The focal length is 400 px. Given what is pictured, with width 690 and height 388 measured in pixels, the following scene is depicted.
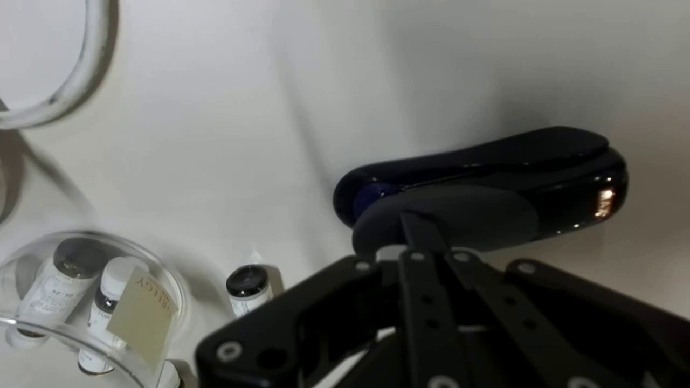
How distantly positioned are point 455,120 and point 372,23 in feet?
0.206

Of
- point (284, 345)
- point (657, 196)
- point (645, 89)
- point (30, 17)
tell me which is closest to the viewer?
point (284, 345)

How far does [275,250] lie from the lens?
0.762ft

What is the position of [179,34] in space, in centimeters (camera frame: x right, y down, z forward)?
(-7.3, -7.0, 17.2)

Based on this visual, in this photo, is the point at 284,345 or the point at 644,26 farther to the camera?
the point at 644,26

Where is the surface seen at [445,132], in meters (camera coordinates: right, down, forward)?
(0.050, -0.033, 0.202)

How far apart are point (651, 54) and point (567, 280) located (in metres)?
0.144

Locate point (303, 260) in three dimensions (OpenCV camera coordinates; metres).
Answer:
(-0.026, 0.038, 0.237)

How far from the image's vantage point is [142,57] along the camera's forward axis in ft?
0.576

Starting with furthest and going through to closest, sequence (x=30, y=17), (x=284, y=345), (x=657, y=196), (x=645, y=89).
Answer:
(x=657, y=196) > (x=645, y=89) > (x=30, y=17) > (x=284, y=345)

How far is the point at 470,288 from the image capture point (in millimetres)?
107

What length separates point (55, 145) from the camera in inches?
7.59

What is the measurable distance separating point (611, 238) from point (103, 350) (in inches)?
10.96

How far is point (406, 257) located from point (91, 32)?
157 mm

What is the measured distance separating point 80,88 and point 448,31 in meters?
0.165

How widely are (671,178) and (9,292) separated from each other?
376 mm

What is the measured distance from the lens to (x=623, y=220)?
237 millimetres

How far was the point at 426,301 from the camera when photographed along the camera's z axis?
3.83 inches

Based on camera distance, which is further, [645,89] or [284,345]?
[645,89]

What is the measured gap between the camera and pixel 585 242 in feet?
0.801

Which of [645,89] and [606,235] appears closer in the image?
[645,89]

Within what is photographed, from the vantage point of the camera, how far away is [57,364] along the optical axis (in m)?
0.262

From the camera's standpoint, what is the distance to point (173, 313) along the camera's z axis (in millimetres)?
229
